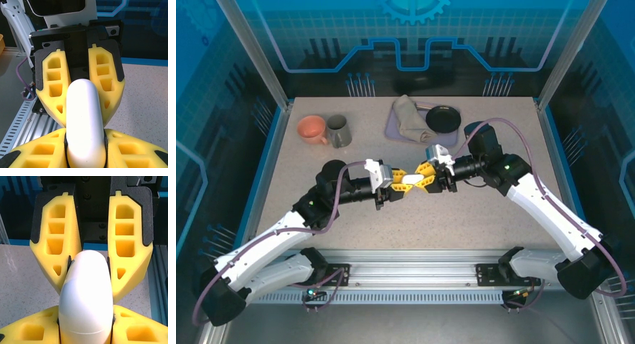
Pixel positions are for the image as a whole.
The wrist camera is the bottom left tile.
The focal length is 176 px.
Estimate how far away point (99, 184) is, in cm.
12.7
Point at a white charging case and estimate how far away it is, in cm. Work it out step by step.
Location: (86, 293)
Opposite edges: (58, 305), (113, 305)
Apparent span = 113 − 58 = 55 px
Physical span ≈ 2.0 cm
Distance = focal length × physical span / apparent span = 176 × 2.0 / 55 = 6.4 cm
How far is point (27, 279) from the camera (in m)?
0.600
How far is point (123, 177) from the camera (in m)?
0.114
